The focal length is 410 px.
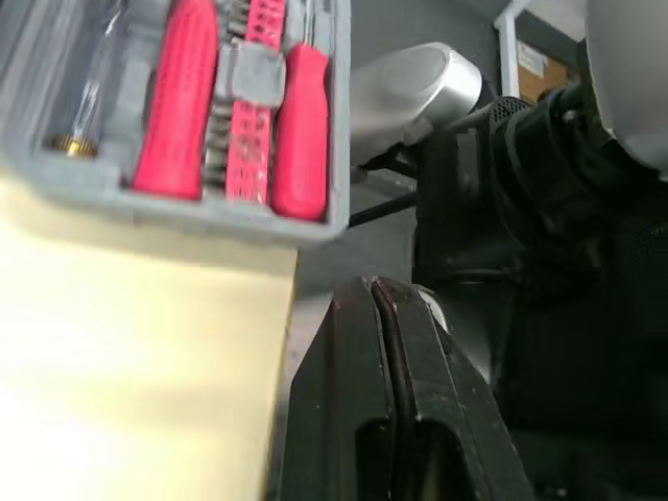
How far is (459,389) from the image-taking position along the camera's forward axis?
6.3cm

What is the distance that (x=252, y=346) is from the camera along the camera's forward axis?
0.158 meters

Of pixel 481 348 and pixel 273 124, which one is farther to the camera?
pixel 481 348

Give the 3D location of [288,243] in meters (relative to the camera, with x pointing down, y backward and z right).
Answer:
(-0.003, -0.171, -0.020)

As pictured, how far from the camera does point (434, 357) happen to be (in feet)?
0.218

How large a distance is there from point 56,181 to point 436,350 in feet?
0.423

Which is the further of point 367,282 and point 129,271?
point 129,271

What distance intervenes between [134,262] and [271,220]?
53 mm

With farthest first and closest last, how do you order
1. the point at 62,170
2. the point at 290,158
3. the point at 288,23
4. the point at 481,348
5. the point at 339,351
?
the point at 481,348 → the point at 288,23 → the point at 290,158 → the point at 62,170 → the point at 339,351

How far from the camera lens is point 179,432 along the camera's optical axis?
0.139 meters

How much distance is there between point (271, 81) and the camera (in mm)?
184

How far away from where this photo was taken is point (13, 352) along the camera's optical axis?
0.125m

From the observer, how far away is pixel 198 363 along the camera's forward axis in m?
0.148

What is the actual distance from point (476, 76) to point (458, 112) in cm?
3.3

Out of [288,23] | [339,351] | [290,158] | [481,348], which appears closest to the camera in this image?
[339,351]

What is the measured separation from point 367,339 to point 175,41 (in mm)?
154

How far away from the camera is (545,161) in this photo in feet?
0.748

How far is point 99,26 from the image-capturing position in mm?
159

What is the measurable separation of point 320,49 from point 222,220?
111mm

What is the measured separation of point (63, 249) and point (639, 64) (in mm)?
227

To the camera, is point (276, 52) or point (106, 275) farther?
point (276, 52)

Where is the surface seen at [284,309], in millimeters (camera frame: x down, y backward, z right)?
(23, -168, -21)

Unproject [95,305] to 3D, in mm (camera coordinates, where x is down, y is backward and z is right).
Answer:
(18, -138, -82)
